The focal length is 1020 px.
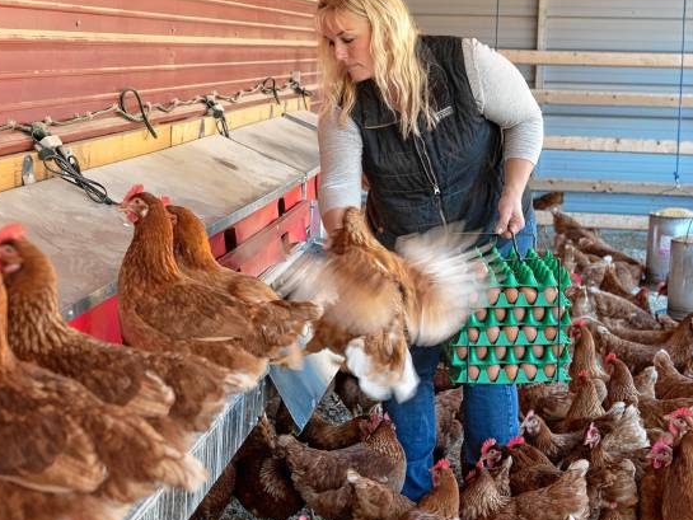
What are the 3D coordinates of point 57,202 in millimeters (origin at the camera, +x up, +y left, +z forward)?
(185, 931, 3302)

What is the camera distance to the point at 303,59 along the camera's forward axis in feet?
30.1

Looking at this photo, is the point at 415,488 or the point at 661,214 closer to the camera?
the point at 415,488

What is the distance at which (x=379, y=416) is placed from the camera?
4.87 m

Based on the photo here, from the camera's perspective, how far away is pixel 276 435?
4930 mm

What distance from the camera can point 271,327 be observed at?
2.75 m

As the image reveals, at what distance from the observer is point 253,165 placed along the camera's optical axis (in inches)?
218

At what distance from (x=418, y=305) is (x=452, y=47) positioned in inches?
44.5

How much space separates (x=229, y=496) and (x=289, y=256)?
1.73 meters

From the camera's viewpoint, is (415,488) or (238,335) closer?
(238,335)

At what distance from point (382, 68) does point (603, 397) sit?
2.98m

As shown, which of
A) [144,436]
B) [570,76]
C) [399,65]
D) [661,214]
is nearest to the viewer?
[144,436]

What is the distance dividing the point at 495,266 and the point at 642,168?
1150 centimetres

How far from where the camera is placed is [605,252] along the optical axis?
10.7 meters

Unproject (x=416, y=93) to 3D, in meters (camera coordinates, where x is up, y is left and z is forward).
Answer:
(0.59, -0.25, 3.63)

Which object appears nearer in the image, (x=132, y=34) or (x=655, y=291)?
(x=132, y=34)

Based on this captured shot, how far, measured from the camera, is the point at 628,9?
14.3m

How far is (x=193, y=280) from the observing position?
2.77 meters

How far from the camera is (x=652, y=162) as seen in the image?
1430 centimetres

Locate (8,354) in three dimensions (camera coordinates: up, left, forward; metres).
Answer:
(-0.17, 0.60, 1.80)

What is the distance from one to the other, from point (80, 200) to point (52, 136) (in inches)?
10.4

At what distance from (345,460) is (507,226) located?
1.47 m

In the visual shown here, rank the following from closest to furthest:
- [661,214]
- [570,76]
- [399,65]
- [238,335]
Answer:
[238,335]
[399,65]
[661,214]
[570,76]
